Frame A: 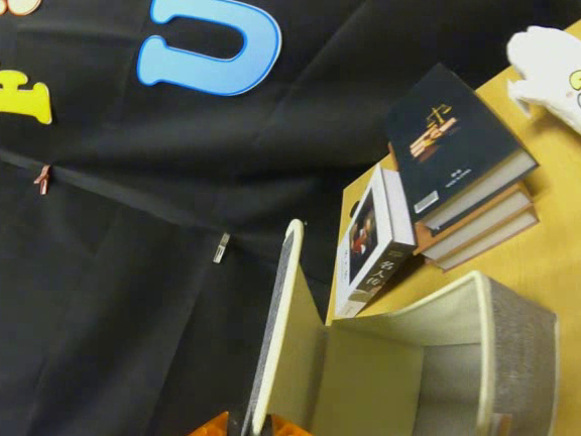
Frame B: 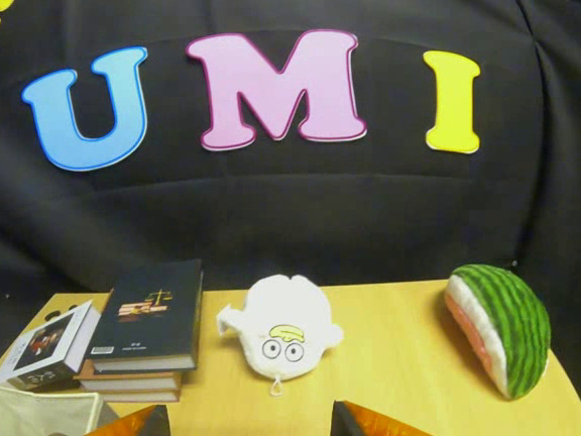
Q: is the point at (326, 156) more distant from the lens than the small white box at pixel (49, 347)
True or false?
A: true
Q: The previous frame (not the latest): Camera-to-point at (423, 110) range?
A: 17.7 in
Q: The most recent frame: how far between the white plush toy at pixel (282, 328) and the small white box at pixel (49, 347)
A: 15.6 in
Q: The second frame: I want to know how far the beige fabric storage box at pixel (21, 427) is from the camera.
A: 9.2 in
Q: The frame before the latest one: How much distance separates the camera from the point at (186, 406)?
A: 31.0 in
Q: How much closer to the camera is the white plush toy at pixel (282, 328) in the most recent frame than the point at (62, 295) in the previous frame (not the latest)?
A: 14.7 in
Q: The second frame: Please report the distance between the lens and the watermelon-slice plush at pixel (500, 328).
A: 14.9 in
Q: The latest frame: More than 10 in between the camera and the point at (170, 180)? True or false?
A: true
